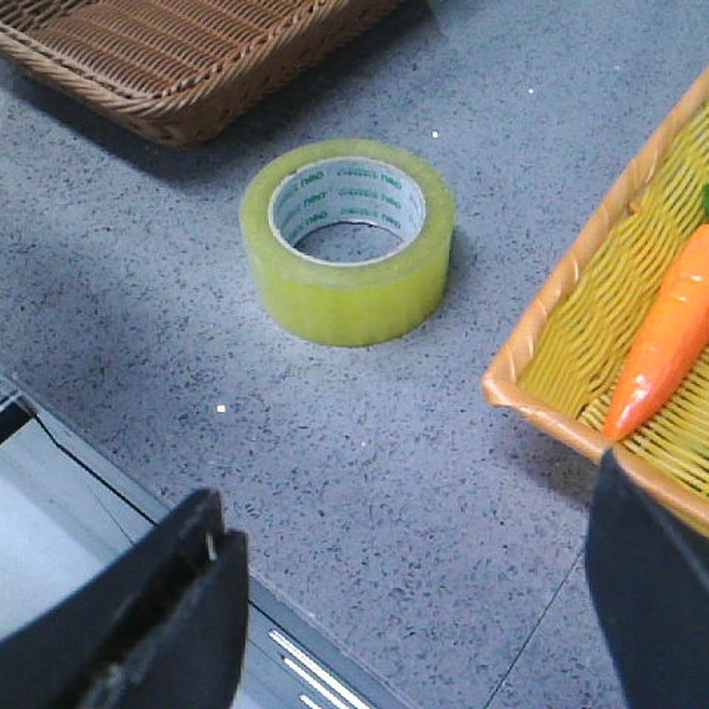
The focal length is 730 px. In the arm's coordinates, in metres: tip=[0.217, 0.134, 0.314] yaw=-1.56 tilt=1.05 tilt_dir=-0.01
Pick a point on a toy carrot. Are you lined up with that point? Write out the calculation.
Toy carrot: pixel (686, 327)
Spot straight below the gripper: below the image
Gap right in the image ≈ 0.136 m
Gap up in the image ≈ 0.175 m
Image right, in the arm's axes = (cos(yaw), sin(yaw)) = (cos(-1.56), sin(-1.56)) = (0.011, -1.000)
Image up, in the arm's axes = (-sin(yaw), cos(yaw)) = (1.000, 0.011)
Move = gap right · image right + gap up · image up = 0.136 · (0.011, -1.000) + 0.175 · (1.000, 0.011) = (0.176, -0.134) m
New position = tip + move = (0.217, 0.134) + (0.176, -0.134) = (0.393, 0.000) m
Distance to move = √(0.176² + (-0.134)²) = 0.221 m
Lined up (within 0.02 m)? 0.221 ≥ 0.02, so no
